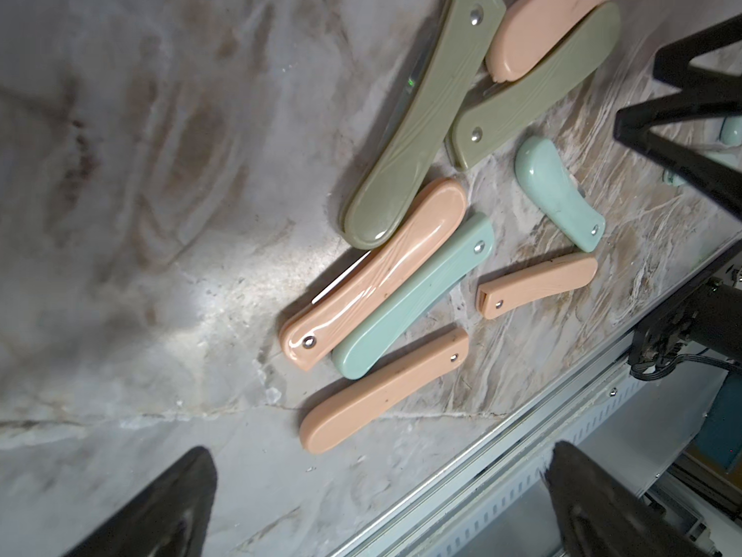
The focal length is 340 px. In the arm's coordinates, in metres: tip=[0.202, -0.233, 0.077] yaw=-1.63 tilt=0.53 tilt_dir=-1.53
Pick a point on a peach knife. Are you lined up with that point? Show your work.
Peach knife: pixel (315, 330)
Where the gripper would land: (314, 351)
Gap right in the image ≈ 0.001 m
Gap up in the image ≈ 0.009 m
Image right, in the arm's axes = (cos(yaw), sin(yaw)) = (cos(-1.63), sin(-1.63)) = (-0.059, -0.998)
Image up, in the arm's axes = (-sin(yaw), cos(yaw)) = (0.998, -0.059)
Move = gap right × image right + gap up × image up = 0.001 × (-0.059, -0.998) + 0.009 × (0.998, -0.059) = (0.009, -0.002) m
New position = tip + move = (0.202, -0.233) + (0.009, -0.002) = (0.211, -0.235) m
Length of the move = √(0.009² + (-0.002)²) = 0.009 m
Lined up (within 0.02 m)? 0.009 < 0.02, so yes
